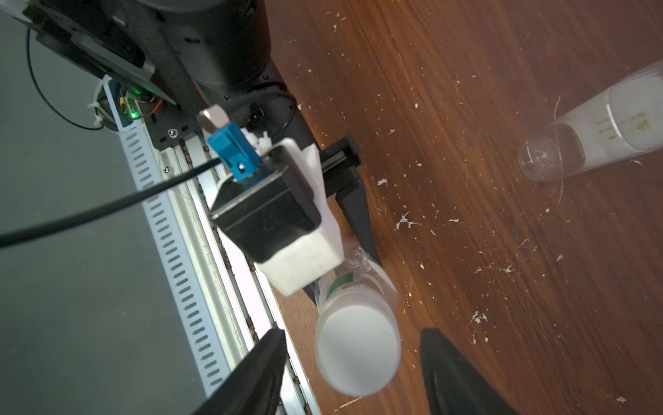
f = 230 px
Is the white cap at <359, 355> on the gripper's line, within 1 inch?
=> yes
